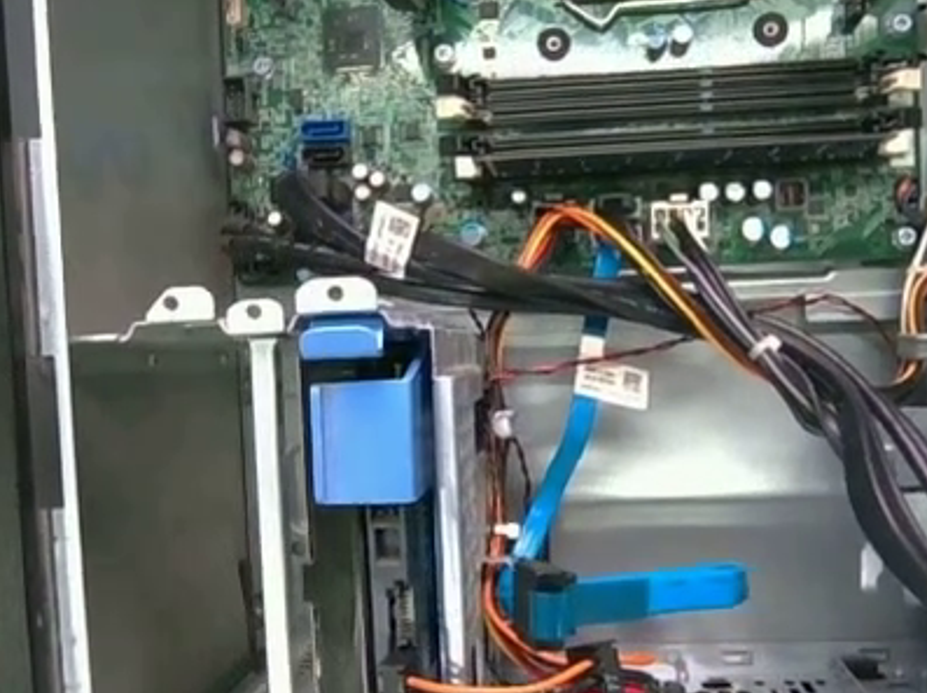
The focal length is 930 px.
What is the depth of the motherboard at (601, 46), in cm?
32.9
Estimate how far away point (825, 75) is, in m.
0.31
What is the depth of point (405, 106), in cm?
33.3
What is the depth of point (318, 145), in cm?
33.2
